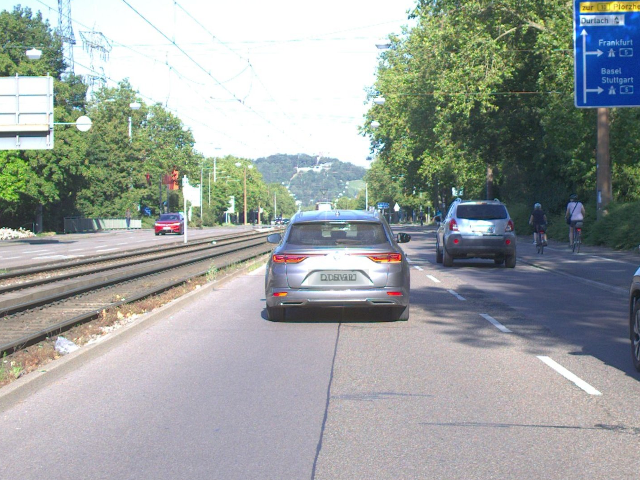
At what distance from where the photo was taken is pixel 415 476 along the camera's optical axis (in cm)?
867

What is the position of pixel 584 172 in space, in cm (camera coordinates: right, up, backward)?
(1150, 293, -6671)

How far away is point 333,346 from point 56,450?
7009 millimetres

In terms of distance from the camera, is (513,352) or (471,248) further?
(471,248)

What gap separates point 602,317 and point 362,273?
443cm

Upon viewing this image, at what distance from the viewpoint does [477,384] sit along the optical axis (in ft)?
43.0

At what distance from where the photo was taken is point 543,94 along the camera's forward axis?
6897 centimetres

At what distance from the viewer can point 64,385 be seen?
12731 millimetres

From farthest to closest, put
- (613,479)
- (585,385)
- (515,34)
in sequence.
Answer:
1. (515,34)
2. (585,385)
3. (613,479)

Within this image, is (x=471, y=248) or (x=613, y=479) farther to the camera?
(x=471, y=248)

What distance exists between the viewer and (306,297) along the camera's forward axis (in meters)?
18.3

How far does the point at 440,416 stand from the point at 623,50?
38.0m

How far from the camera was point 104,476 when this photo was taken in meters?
8.62

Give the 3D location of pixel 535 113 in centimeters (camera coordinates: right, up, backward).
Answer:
(971, 567, -6913)

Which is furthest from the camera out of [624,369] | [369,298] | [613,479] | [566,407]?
[369,298]

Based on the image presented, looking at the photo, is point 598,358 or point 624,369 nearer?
point 624,369

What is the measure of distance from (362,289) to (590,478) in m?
9.74

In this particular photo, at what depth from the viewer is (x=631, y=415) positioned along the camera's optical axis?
448 inches

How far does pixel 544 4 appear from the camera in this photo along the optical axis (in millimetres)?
58504

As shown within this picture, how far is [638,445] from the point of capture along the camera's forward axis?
989cm

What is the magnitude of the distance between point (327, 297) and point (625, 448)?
873 cm

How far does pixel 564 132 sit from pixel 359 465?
172 feet

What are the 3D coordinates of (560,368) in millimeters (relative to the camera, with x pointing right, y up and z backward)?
(2269, -1210, -14508)
